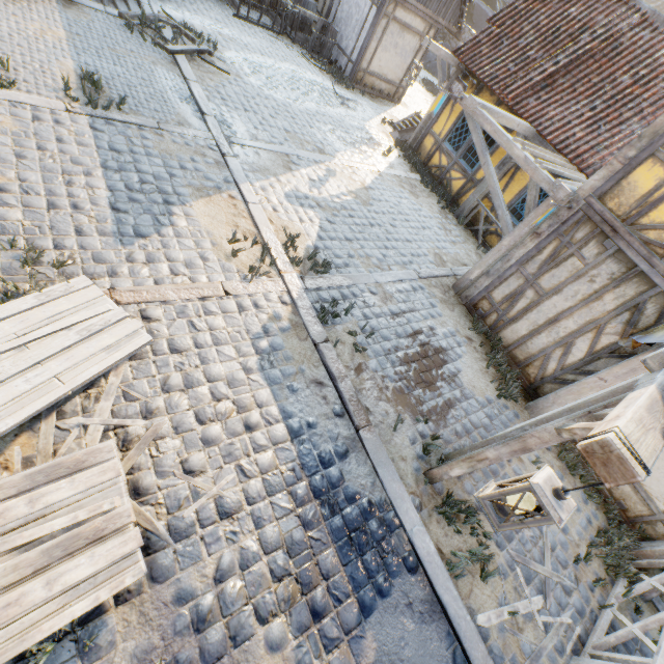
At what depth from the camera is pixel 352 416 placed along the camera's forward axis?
15.5 ft

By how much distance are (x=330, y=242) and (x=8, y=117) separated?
5.39 meters

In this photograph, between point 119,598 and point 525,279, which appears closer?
point 119,598

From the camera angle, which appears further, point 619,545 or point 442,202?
point 442,202

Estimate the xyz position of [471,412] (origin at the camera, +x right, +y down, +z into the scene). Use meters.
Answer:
(2.51, 1.44, 5.96)

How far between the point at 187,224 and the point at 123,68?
4733mm

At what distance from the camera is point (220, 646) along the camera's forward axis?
9.47 ft

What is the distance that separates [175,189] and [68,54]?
13.1 ft

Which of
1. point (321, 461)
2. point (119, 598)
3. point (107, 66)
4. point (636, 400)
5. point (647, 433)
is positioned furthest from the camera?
point (107, 66)

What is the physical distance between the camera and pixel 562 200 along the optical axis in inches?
237

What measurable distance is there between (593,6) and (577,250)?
319 inches

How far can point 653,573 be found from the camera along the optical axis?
575 centimetres

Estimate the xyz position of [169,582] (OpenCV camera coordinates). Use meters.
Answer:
(-1.45, 2.24, 2.97)

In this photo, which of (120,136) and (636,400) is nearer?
(636,400)

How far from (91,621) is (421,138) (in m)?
13.6

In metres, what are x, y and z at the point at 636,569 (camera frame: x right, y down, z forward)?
(5.16, 4.02, 5.63)

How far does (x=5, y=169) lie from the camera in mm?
4512

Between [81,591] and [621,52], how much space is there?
14153 mm

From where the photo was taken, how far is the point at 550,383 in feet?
21.9

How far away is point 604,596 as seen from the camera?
5016 millimetres

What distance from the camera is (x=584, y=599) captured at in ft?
15.8

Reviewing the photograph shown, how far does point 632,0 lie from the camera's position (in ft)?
27.8

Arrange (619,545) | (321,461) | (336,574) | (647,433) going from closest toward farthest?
(647,433), (336,574), (321,461), (619,545)
